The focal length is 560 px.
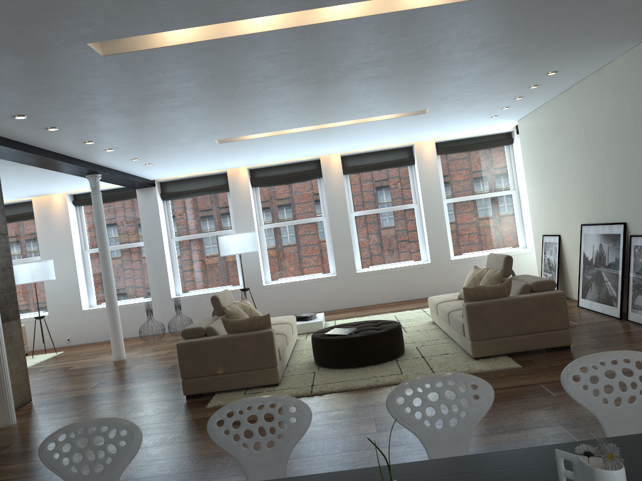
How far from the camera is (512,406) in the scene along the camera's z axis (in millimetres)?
4168

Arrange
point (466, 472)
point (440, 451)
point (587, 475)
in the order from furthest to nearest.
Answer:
point (440, 451), point (466, 472), point (587, 475)

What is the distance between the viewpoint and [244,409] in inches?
89.9

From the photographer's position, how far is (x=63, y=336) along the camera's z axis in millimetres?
11014

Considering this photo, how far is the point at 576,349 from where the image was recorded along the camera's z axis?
18.1 ft

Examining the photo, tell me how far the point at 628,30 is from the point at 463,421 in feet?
15.4

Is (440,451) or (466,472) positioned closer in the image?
(466,472)

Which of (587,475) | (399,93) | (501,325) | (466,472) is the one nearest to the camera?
(587,475)

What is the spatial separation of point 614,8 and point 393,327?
3.66 metres

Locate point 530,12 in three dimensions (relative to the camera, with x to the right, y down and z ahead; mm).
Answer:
(1655, -1809, 4402)

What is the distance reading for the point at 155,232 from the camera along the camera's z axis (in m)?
10.9

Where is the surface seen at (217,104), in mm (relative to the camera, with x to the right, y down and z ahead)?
(-1097, -1435, 5877)

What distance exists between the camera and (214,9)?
11.7ft

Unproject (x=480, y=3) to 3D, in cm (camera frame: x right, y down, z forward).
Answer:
(117, -174, 407)

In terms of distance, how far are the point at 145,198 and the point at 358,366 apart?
21.9 feet

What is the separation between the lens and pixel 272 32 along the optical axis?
4.07 metres

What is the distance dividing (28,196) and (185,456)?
840 centimetres

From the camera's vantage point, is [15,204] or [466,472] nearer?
[466,472]

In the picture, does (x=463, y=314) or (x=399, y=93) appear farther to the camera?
(x=399, y=93)

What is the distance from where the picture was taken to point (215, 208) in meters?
11.3

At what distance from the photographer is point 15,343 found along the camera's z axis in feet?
21.0

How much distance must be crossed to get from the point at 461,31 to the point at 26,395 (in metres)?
6.10

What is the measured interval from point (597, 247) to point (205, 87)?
529cm
